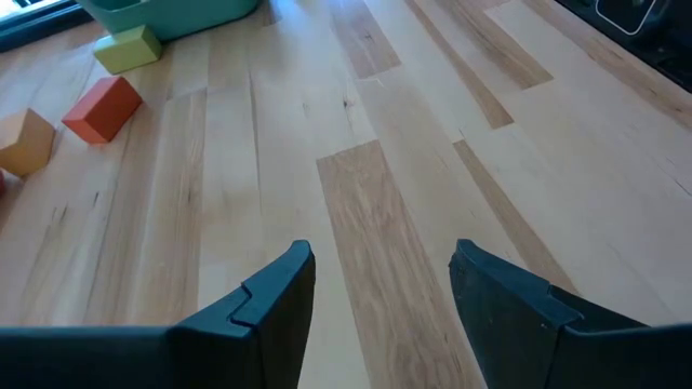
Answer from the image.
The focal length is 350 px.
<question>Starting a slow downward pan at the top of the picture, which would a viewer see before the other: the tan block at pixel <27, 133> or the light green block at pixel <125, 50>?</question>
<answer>the light green block</answer>
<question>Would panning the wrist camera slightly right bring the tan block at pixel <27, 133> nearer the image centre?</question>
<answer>no</answer>
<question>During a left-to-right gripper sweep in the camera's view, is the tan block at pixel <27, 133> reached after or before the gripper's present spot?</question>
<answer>before</answer>
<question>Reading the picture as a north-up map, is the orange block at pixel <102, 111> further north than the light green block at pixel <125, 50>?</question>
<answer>no</answer>
